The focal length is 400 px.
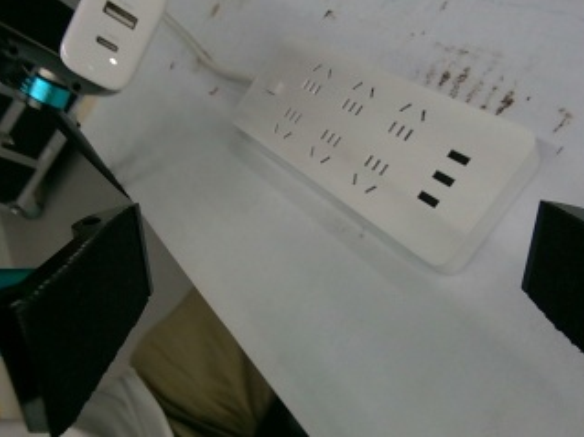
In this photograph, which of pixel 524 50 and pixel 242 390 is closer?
pixel 524 50

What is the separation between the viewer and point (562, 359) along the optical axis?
189mm

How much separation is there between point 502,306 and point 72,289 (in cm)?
20.8

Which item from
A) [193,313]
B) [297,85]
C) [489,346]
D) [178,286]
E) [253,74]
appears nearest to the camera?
[489,346]

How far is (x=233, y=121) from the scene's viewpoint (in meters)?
0.327

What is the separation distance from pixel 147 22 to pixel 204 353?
39.9 cm

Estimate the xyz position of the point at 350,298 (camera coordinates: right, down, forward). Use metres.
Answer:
(0.038, 0.052, 0.259)

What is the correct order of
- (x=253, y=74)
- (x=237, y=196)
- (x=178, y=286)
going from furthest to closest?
1. (x=178, y=286)
2. (x=253, y=74)
3. (x=237, y=196)

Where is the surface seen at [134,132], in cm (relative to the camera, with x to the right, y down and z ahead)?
(-18.3, -10.0, 46.4)

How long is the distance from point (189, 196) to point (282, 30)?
0.587ft

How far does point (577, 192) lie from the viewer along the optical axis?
0.204 metres

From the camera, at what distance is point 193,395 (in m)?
0.470

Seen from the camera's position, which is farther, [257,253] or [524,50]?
[257,253]

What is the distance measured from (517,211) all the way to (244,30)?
316mm

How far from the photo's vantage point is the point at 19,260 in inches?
88.45

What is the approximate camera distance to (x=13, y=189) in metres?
2.076

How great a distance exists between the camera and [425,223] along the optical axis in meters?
0.215

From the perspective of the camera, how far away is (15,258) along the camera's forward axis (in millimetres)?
2270

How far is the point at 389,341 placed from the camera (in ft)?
0.779

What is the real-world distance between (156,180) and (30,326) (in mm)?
374

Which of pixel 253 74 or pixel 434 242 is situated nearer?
pixel 434 242

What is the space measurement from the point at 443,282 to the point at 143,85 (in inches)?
16.53

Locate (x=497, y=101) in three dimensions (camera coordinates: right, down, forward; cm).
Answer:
(12.5, -7.2, 24.0)
